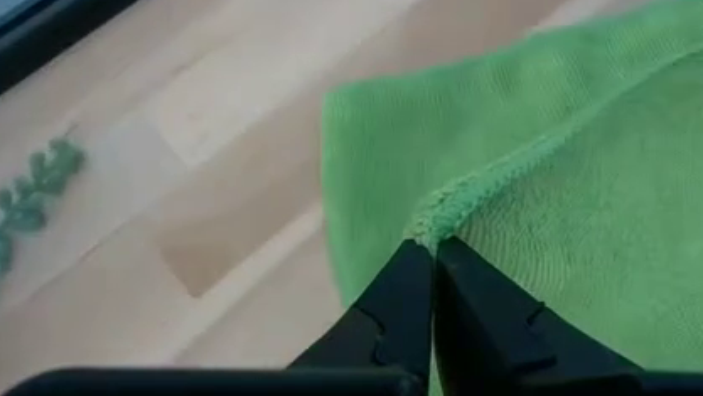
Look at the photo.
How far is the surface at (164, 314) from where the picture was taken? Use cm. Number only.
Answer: 22.4
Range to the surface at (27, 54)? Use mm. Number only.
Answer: 269
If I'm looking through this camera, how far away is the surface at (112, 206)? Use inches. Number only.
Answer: 9.6
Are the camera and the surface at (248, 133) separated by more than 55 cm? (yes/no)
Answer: no
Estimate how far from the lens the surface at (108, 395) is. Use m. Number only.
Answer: 0.036
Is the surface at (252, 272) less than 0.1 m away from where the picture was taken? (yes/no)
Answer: no
